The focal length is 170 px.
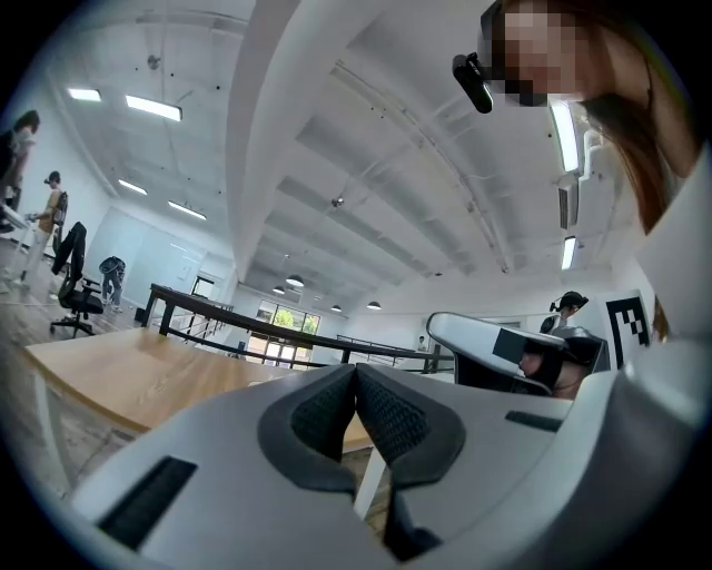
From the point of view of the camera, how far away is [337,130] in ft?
6.57

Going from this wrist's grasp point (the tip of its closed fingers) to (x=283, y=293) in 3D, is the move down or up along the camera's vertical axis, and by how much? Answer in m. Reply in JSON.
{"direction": "down", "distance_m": 0.414}

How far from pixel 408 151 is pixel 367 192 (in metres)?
1.17

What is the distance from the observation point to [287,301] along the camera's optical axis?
24.152ft

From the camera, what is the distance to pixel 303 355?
680.8 cm

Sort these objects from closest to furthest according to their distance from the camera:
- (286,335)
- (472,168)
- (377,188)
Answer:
(286,335), (472,168), (377,188)

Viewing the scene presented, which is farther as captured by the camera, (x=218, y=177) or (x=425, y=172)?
(x=218, y=177)

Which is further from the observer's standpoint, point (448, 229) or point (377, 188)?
point (448, 229)

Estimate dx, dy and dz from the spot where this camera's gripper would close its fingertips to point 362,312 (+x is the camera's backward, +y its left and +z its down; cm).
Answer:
(-751.6, -26.9, 130.0)

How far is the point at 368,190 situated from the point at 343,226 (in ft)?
4.54

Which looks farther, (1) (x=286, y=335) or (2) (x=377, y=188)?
(2) (x=377, y=188)

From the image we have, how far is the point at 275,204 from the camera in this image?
3.98 meters

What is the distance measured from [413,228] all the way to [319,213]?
2388mm

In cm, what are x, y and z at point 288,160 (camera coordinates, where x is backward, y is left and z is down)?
(-270.0, 129.5, -234.9)

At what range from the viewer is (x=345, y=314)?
787.2 cm

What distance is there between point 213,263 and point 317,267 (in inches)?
163.78

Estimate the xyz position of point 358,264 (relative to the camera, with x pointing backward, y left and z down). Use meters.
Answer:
(-6.039, -0.098, -0.666)

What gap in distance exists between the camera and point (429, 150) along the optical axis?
185.1 cm

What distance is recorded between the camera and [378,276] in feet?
21.39

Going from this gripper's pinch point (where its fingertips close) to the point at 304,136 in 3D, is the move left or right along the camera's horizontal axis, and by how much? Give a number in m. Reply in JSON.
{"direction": "left", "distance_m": 0.827}

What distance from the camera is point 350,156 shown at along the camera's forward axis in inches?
94.99

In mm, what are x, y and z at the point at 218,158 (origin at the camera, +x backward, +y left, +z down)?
(-2526, 2968, -2687)

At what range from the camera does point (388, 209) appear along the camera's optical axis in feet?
11.62

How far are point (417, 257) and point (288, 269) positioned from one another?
5.48 m

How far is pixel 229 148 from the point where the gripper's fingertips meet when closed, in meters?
1.78

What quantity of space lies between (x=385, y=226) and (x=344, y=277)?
367.9cm

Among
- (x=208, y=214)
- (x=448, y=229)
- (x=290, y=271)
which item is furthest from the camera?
(x=290, y=271)
